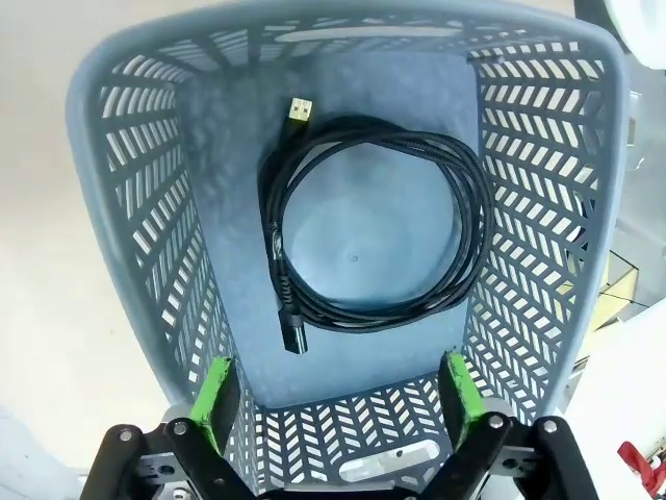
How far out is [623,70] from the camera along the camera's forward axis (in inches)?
4.61

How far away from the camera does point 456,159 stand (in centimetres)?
23.5

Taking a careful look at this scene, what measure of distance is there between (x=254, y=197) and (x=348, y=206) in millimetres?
63

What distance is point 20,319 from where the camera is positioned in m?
0.233

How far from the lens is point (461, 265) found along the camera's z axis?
283mm

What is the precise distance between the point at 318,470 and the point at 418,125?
267 millimetres

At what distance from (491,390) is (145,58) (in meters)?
0.333

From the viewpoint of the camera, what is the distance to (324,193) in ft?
0.808

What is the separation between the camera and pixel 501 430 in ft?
0.282

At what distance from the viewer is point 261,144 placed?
0.223m

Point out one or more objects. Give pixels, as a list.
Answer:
- stowed cable (369,230)

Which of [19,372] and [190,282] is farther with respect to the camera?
[19,372]

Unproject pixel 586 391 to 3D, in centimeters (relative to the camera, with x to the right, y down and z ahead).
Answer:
(44.3, 23.3, 52.3)

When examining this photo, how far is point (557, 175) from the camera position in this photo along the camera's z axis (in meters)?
0.182

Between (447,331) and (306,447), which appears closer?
(306,447)

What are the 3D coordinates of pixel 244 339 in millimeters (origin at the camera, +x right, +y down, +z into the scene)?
(-68, 63, 282)

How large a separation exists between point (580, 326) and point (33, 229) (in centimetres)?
36.6

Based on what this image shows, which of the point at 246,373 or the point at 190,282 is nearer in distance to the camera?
the point at 190,282
